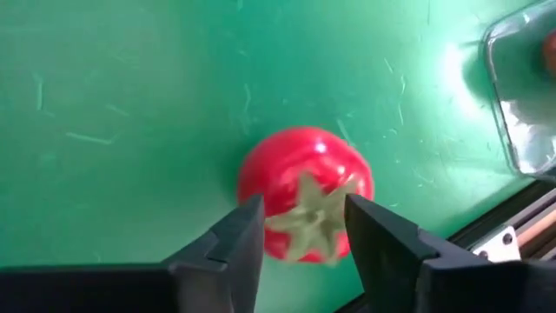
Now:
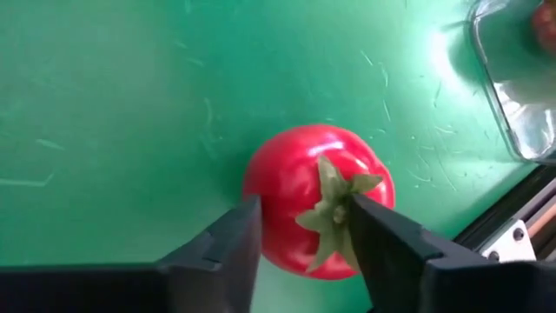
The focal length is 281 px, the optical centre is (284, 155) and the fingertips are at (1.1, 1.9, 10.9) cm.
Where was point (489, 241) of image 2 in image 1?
[480, 242]
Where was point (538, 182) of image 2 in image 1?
[532, 194]
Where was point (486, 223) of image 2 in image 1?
[479, 228]
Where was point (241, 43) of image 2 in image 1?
[281, 41]
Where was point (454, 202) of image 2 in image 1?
[453, 204]
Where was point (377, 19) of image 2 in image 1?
[402, 31]
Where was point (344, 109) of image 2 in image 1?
[363, 108]
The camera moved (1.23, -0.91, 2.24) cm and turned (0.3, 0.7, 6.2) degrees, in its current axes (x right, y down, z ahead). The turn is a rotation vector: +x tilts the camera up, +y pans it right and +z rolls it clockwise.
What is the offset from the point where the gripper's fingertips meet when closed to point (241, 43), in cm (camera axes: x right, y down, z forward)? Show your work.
Match in image 1: (281, 41)
Lens distortion: small
Corrected for the turn = (281, 41) rotated by (-0.3, -0.7, -6.2) degrees = (265, 44)
Shift in x = 265 - 241 = 24 px
Pixels from centre = 265 - 284 = -19 px
Depth = (focal length * move right - pixels from centre * move ahead) / shift = (281 * 1.23 - (-19) * 2.24) / 24 = (345.63 - (-42.56)) / 24 = 388.19 / 24 = 16.2 cm
Right of the camera = (x - centre x) * depth / focal length = (241 - 284) * 16.2 / 281 = -2.5 cm
Down from the camera = (y - centre y) * depth / focal length = (43 - 155) * 16.2 / 281 = -6.5 cm
From the fingertips = (right, down, depth) - fingertips = (-2.5, -6.5, 16.2) - (1.1, 1.9, 10.9) = (-3.6, -8.4, 5.3) cm
Is that point where the fingertips would close? no
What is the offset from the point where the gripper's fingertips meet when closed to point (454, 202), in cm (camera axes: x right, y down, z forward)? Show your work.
Match in image 1: (453, 204)
Lens distortion: small
Corrected for the turn = (453, 204) rotated by (-0.3, -0.7, -6.2) degrees = (453, 187)
Shift in y = 187 - 202 = -15 px
Pixels from centre = 187 - 155 = 32 px
Depth = (focal length * move down - pixels from centre * move ahead) / shift = (281 * (-0.91) - 32 * 2.24) / (-15) = (-255.71 - 71.68) / (-15) = -327.39 / (-15) = 21.8 cm
Right of the camera: about 13.3 cm
Down from the camera: about 3.6 cm
From the fingertips = (right, down, depth) - fingertips = (13.3, 3.6, 21.8) - (1.1, 1.9, 10.9) = (12.2, 1.7, 10.9) cm
Is that point where the fingertips would close? no
